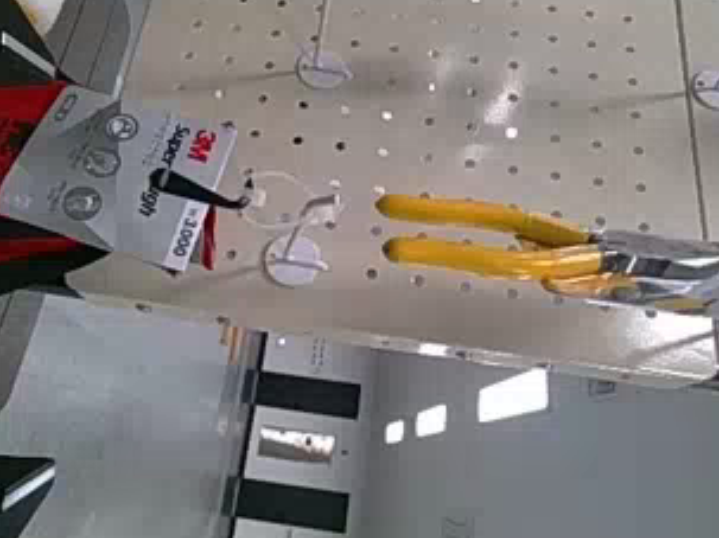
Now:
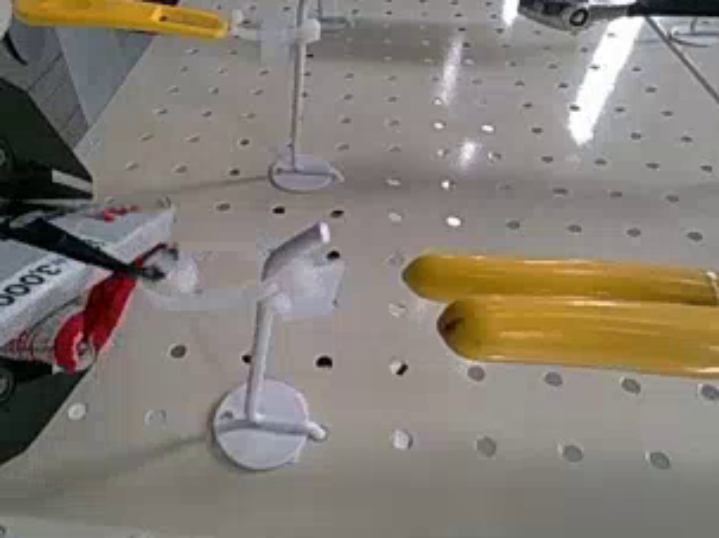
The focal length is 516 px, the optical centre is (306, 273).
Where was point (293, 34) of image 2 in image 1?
out of view
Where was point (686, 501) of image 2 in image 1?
[519, 314]
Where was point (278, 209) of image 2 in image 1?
[303, 104]
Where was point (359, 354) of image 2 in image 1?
[352, 223]
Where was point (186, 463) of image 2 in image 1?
[249, 280]
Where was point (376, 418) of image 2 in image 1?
[358, 260]
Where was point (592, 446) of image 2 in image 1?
[476, 284]
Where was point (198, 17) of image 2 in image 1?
out of view
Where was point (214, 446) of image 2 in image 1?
[265, 272]
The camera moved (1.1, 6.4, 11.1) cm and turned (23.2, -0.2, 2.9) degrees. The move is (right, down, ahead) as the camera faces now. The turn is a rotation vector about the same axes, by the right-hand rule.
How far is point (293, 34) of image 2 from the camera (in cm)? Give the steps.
In image 1: out of view, so can't triangulate
Depth ≈ 21.3 cm
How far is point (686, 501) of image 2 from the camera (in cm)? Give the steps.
In image 1: (519, 314)
Lens distortion: small
With the camera's turn undone = (519, 314) rotated by (-23.2, 0.2, -2.9) degrees = (555, 531)
Parallax in x = 555 - 686 = -131 px
Pixels from centre = 555 - 306 = 249 px
Depth = (focal length · move right - pixels from centre · move ahead) / parallax = (516 · 1.1 - 249 · 11.1) / (-131) = (567.6 - 2763.9) / (-131) = -2196.3 / (-131) = 16.8 cm
